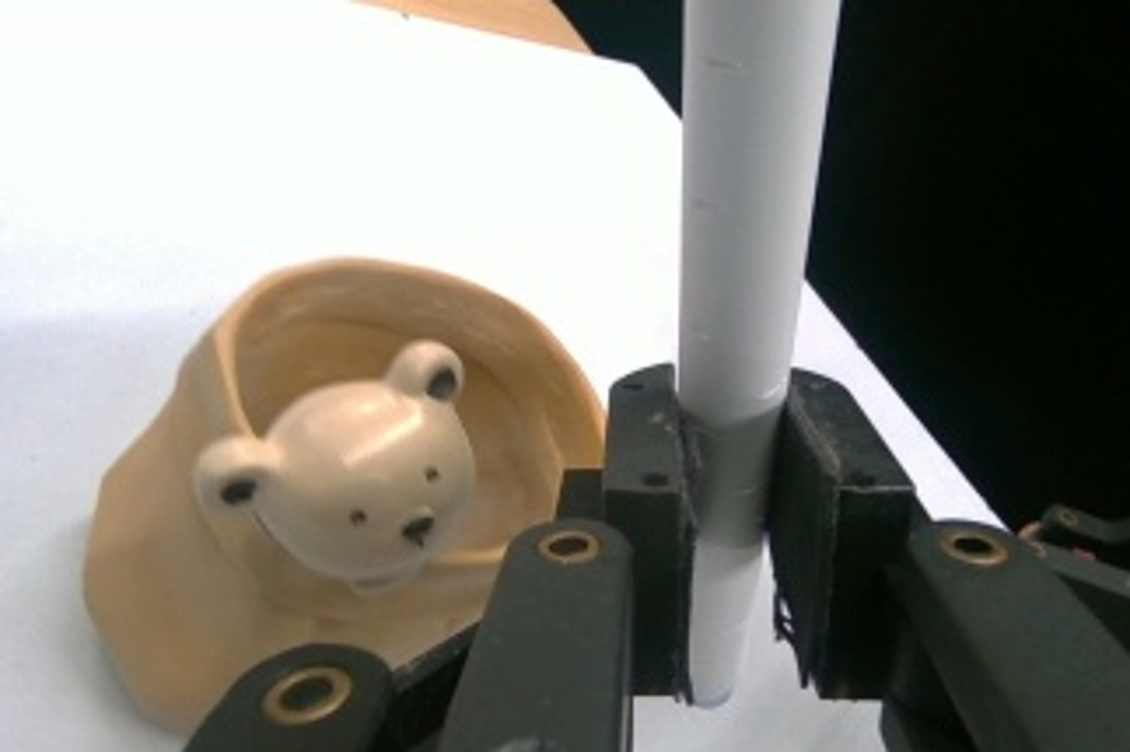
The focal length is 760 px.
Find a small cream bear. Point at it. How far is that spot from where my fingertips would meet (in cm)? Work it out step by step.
Where the fingertips would meet: at (708, 470), depth ≈ 11.4 cm
Small cream bear: at (348, 473), depth ≈ 9.4 cm
Forward = object depth - fingertip depth = 9.4 - 11.4 = -2.0 cm
Right of the fingertips ≈ -4.6 cm
Down from the fingertips ≈ -0.1 cm
Straight-line distance = sqrt(forward^2 + right^2 + down^2) = sqrt((-2.0)^2 + (-4.6)^2 + (-0.1)^2) = 5.0 cm
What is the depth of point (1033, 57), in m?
0.89
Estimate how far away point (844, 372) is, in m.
0.45
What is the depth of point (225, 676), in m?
0.13
